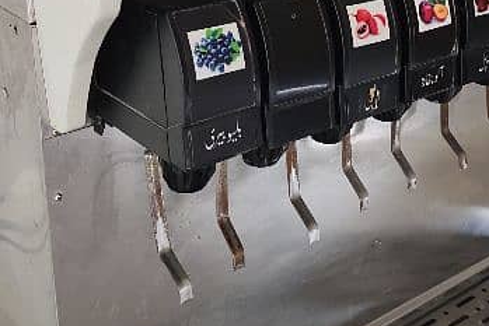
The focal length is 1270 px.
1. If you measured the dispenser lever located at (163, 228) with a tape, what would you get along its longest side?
roughly 0.100 m
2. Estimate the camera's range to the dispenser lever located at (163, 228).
roughly 0.818 m
